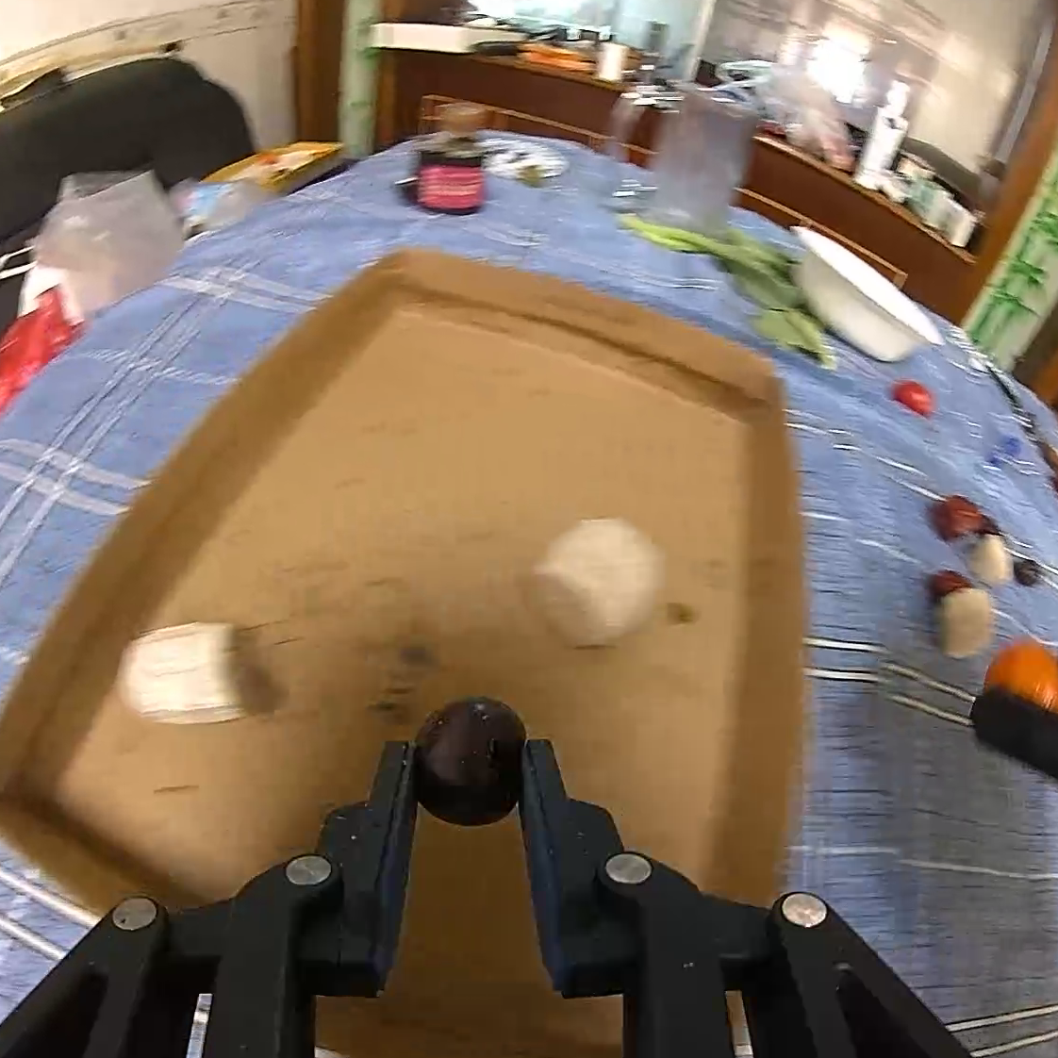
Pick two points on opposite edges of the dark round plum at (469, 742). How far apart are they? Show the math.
Real size ≈ 2.7 cm
Opposite edges: (460, 825), (475, 698)
Size in pixels = √((475 − 460)² + (825 − 698)²) = 128 px
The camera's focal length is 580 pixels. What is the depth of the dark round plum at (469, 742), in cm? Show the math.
Depth = focal length × real size ÷ size in pixels = 580 × 2.7 ÷ 128 = 12.2 cm
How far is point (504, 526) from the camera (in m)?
0.210
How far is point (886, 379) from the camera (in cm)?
34.2
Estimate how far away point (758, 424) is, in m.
0.250
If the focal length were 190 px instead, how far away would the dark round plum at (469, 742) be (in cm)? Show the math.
Depth = focal length × real size ÷ size in pixels = 190 × 2.7 ÷ 128 = 4.0 cm
